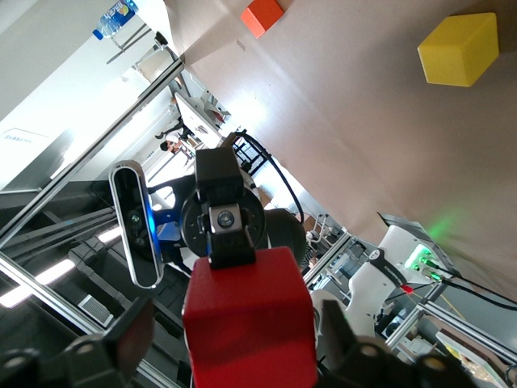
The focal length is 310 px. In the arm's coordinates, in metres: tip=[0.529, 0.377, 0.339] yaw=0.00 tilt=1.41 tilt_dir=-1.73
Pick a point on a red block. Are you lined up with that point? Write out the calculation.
Red block: at (248, 318)
Going straight down, the gripper lands at: (255, 292)
Error right in the image ≈ 0.005 m, after correcting for the viewing angle (in raw pixels, the point is left of the landing spot)
Error up in the image ≈ 0.011 m, after correcting for the viewing angle (in raw pixels, the point is below the landing spot)
Image right, in the arm's axes = (cos(yaw), sin(yaw)) = (cos(0.00), sin(0.00)) = (1.000, 0.000)
Image up, in the arm's axes = (-sin(yaw), cos(yaw)) = (0.000, 1.000)
Move = error right × image right + error up × image up = 0.005 × (1.000, 0.000) + 0.011 × (0.000, 1.000) = (0.005, 0.011) m
Goal = tip + move = (0.529, 0.377) + (0.005, 0.011) = (0.534, 0.388) m
Length of the move = √(0.005² + 0.011²) = 0.012 m
Lined up (within 0.02 m)? 0.012 < 0.02, so yes
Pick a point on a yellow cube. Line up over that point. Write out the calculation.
Yellow cube: at (460, 48)
Going straight down, the gripper lands at: (255, 292)
Error right in the image ≈ 0.002 m
Error up in the image ≈ -0.107 m, after correcting for the viewing angle (in raw pixels, the point is above the landing spot)
Image right, in the arm's axes = (cos(yaw), sin(yaw)) = (cos(0.00), sin(0.00)) = (1.000, 0.000)
Image up, in the arm's axes = (-sin(yaw), cos(yaw)) = (0.000, 1.000)
Move = error right × image right + error up × image up = 0.002 × (1.000, 0.000) + (-0.107) × (0.000, 1.000) = (0.002, -0.107) m
Goal = tip + move = (0.529, 0.377) + (0.002, -0.107) = (0.531, 0.270) m
Length of the move = √(0.002² + (-0.107)²) = 0.107 m
Lined up before moving (within 0.02 m)? 0.107 ≥ 0.02, so no
